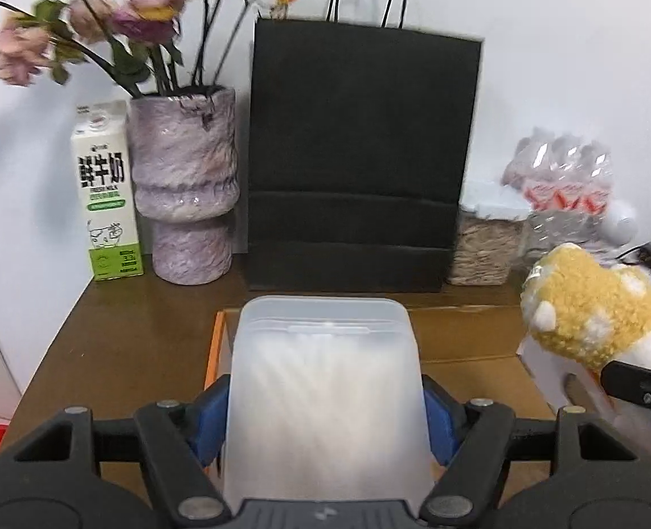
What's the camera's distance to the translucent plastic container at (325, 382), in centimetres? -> 12.4 cm or so.
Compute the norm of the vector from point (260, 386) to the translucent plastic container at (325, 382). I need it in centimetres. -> Close to 2.0 cm.
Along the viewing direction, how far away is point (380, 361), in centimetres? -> It's 13.0 cm away.
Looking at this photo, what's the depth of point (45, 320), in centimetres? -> Around 68.4 cm.
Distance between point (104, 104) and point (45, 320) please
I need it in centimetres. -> They're about 46.2 cm apart.
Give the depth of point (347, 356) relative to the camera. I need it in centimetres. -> I'd estimate 13.0 cm.
